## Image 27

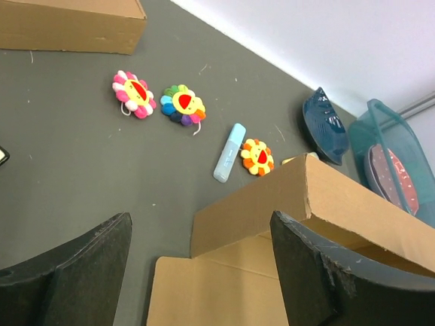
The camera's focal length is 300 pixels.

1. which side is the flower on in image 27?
left
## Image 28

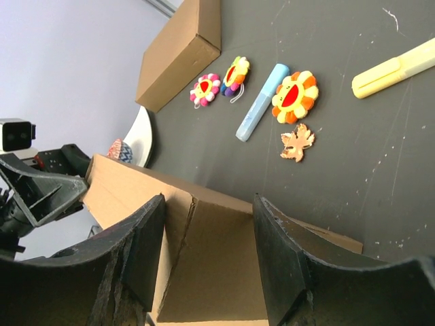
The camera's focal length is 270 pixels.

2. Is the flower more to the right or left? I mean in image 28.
right
